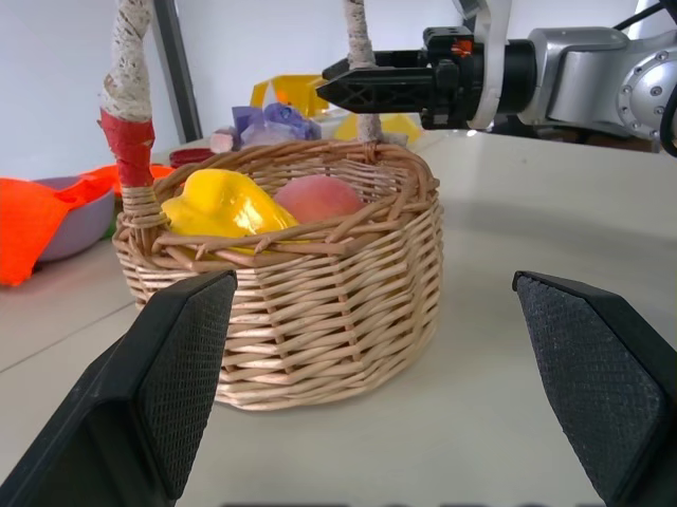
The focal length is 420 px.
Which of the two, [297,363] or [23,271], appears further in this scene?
[23,271]

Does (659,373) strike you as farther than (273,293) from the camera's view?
No

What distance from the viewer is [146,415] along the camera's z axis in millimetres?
60

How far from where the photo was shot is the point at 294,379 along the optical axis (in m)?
0.216

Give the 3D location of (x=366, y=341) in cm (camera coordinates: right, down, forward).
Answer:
(1.5, 4.5, 21.9)

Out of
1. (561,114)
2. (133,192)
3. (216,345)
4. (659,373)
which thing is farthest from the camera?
(561,114)

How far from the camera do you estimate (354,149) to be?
0.330 m

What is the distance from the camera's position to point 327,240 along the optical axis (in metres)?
0.192

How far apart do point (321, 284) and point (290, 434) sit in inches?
3.32

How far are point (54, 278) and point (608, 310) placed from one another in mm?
440

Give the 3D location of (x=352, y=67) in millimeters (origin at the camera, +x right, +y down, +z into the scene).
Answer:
(10, -131, 288)

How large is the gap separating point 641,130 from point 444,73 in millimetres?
128

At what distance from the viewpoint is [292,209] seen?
0.276m

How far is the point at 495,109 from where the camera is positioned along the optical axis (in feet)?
0.922

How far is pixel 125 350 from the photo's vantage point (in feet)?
0.211

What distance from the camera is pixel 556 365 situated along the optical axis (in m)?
0.085

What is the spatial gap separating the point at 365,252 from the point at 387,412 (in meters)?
0.091

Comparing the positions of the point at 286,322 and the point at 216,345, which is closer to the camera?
the point at 216,345

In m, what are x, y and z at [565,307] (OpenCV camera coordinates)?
(0.044, 0.010, 0.081)

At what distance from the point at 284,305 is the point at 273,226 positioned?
4.3cm

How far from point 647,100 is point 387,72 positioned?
0.522ft

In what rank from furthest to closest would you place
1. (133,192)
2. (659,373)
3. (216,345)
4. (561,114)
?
(561,114) > (133,192) > (216,345) > (659,373)

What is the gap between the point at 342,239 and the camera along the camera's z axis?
19.6 cm
